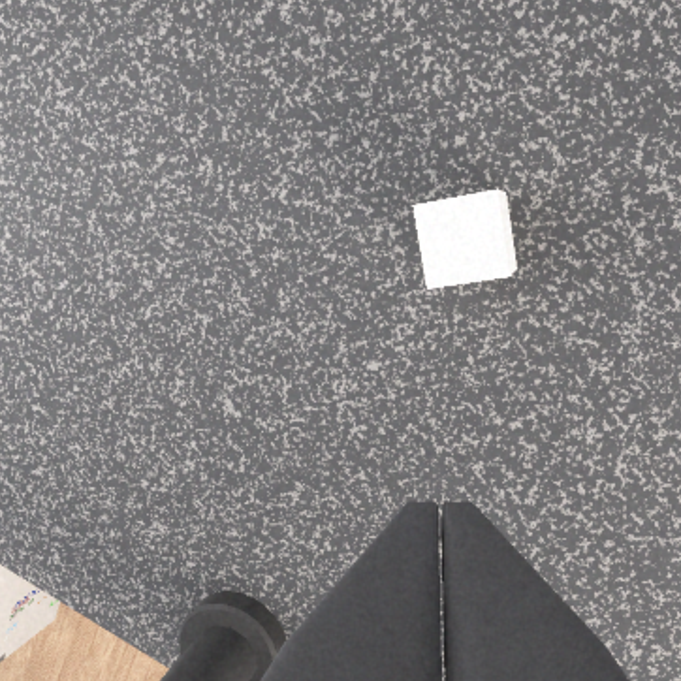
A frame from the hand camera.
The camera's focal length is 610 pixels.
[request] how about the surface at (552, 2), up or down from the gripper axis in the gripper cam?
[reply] up
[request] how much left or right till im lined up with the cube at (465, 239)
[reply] 18 mm right
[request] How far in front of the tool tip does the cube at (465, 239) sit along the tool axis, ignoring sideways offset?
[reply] 250 mm
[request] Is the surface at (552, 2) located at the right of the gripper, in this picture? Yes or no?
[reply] yes
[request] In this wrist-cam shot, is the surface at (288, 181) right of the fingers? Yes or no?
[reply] no
